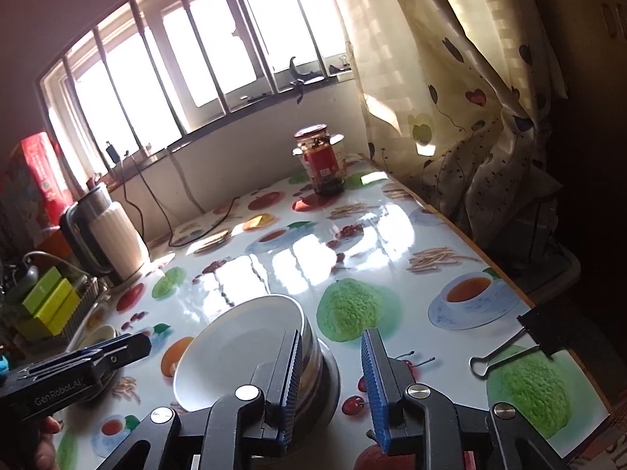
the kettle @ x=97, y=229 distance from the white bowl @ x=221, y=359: 0.522 m
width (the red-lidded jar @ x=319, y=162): 0.062 m
